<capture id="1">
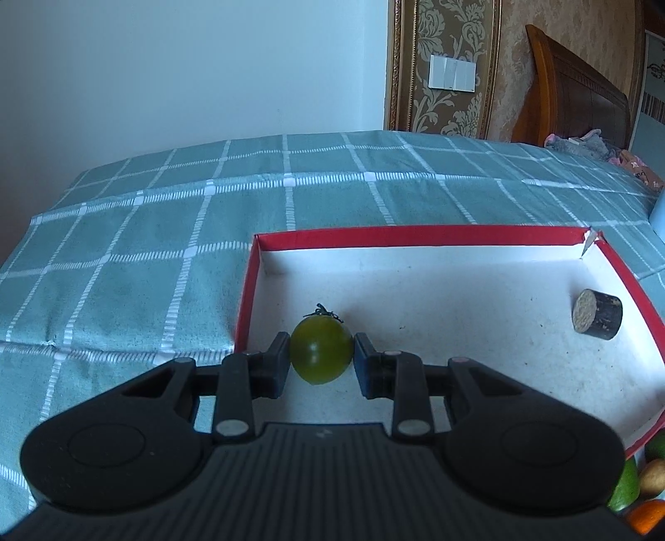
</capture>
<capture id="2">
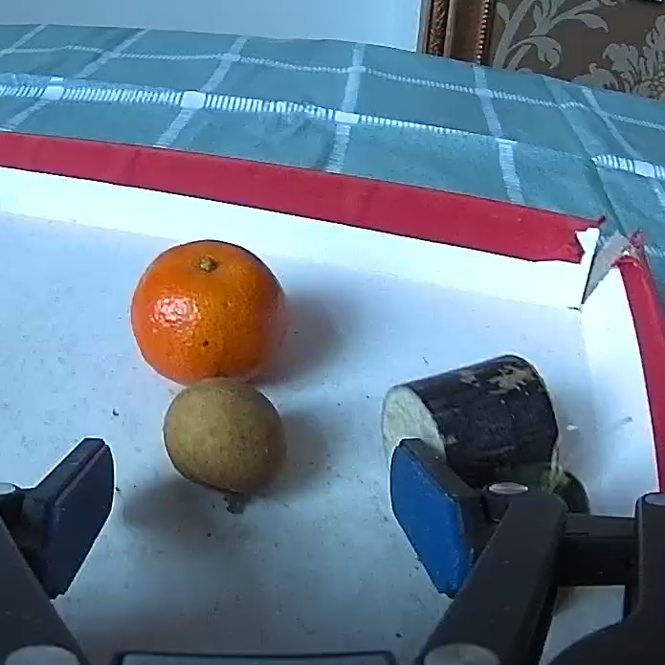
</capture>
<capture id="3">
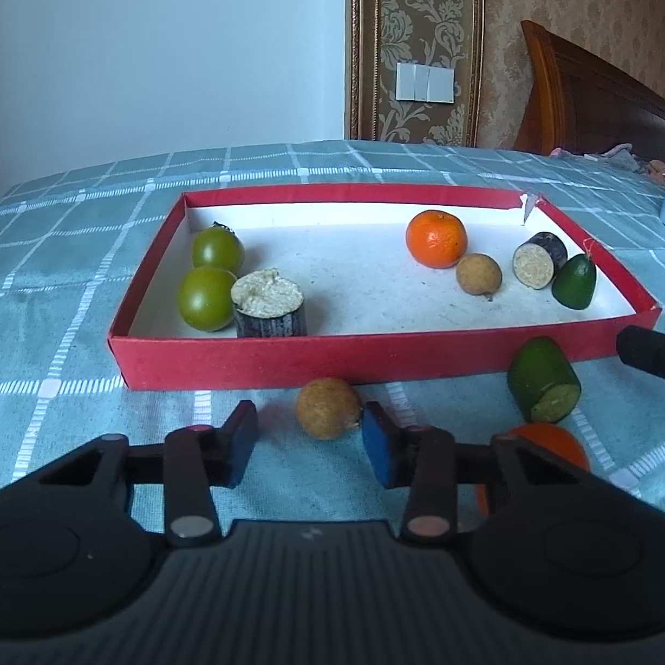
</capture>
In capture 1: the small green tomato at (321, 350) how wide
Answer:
~0.031 meters
